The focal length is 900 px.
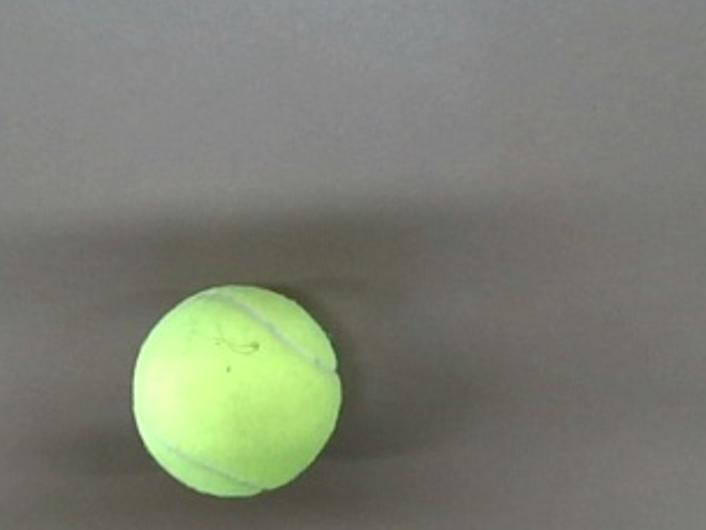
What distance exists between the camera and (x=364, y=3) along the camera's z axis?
0.953ft

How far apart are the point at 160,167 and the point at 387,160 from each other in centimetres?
7.6

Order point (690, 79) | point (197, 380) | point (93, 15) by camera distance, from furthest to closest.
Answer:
point (690, 79) > point (93, 15) > point (197, 380)

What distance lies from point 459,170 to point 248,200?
0.07 metres

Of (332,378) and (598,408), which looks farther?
(598,408)

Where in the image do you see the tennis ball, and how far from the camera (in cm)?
(237, 394), 26.1 cm

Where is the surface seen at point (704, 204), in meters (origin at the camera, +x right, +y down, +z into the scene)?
(0.118, -0.020, 0.315)

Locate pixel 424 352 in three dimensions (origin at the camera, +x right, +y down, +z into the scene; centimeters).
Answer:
(2.5, 3.1, 31.9)

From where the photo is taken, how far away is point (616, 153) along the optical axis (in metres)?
0.31

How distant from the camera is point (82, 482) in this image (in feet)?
1.05

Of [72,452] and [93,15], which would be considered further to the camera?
[72,452]

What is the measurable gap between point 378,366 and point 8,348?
131 millimetres

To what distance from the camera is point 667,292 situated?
321 mm

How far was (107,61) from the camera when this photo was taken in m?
0.29

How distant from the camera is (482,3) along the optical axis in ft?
0.96

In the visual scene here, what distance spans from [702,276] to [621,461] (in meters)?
0.07

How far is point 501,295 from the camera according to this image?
31.6 centimetres

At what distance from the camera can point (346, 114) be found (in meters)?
0.30
